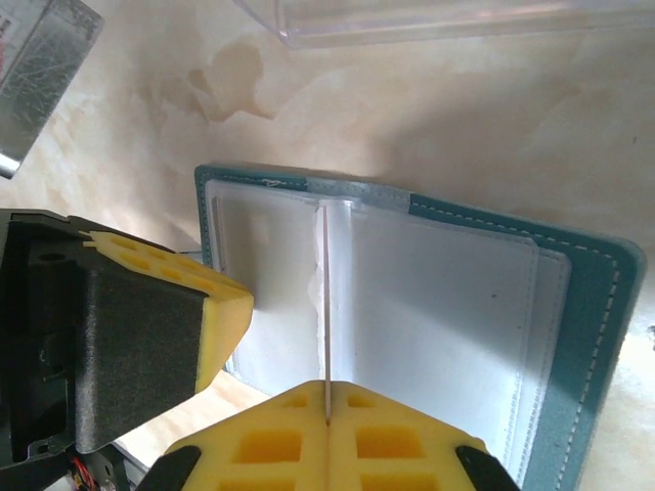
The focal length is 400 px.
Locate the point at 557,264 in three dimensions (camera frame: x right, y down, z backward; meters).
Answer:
(0.061, 0.004, -0.107)

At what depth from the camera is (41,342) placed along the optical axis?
107 millimetres

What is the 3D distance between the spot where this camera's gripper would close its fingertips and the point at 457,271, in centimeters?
5.7

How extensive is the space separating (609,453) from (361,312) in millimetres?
84

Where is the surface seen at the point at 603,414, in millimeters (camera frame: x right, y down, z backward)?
(78, 47, -113)

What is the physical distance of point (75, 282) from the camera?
4.22 inches

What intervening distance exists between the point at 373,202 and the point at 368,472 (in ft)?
0.29

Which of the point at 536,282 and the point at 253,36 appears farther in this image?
the point at 253,36

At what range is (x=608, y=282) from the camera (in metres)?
0.10

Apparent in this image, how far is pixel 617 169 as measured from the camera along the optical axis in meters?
0.09

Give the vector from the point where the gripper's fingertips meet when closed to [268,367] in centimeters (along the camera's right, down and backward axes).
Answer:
(-2.6, 1.6, -8.3)

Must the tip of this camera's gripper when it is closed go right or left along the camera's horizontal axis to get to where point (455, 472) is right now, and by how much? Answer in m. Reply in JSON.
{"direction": "right", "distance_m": 0.018}

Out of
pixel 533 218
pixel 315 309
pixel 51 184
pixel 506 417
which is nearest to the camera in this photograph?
pixel 533 218

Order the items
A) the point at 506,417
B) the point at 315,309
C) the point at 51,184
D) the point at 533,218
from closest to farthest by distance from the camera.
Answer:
the point at 533,218, the point at 506,417, the point at 315,309, the point at 51,184

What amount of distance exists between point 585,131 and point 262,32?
104 millimetres

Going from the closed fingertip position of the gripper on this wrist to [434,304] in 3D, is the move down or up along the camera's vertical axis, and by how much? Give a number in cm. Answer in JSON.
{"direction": "up", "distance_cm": 1.8}

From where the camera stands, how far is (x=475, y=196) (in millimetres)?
115

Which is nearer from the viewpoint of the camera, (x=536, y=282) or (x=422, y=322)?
(x=536, y=282)

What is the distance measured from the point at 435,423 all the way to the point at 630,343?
2.74 inches

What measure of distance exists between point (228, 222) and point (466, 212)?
3.73 inches

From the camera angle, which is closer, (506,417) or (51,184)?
(506,417)

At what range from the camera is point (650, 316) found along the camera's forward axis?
0.10 meters

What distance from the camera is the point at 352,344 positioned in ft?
0.49

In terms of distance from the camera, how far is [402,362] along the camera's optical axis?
14.3 centimetres

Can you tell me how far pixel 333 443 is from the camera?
2.54 inches

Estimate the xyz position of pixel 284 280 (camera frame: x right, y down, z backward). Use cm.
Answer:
(-1.7, 1.2, -15.5)

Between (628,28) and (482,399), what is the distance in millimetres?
108
